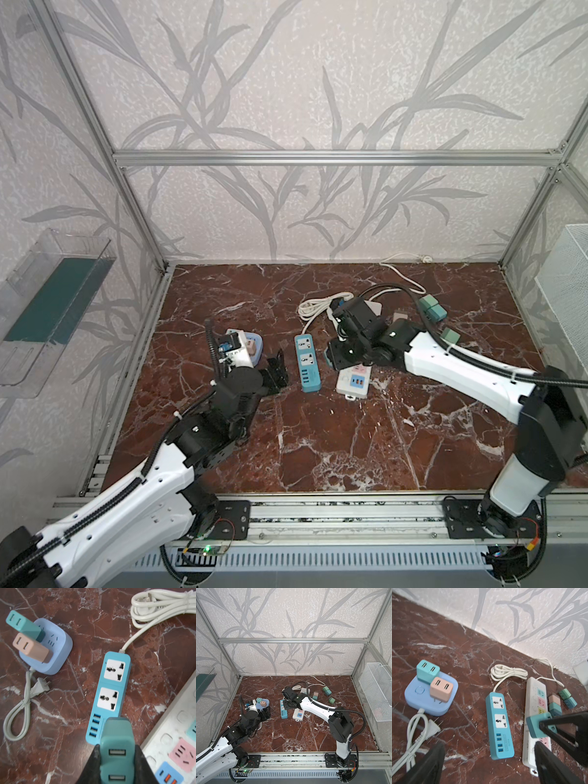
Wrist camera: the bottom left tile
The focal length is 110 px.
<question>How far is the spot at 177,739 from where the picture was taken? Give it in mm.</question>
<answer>The depth is 152 mm.</answer>
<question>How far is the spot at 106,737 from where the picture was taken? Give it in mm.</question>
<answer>The depth is 82 mm.</answer>
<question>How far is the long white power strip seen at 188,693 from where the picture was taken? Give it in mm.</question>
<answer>The depth is 153 mm.</answer>
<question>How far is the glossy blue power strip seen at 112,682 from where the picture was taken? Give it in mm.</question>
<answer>The depth is 197 mm.</answer>
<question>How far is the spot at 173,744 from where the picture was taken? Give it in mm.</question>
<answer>The depth is 153 mm.</answer>
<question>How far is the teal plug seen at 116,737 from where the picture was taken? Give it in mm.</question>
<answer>The depth is 80 mm.</answer>
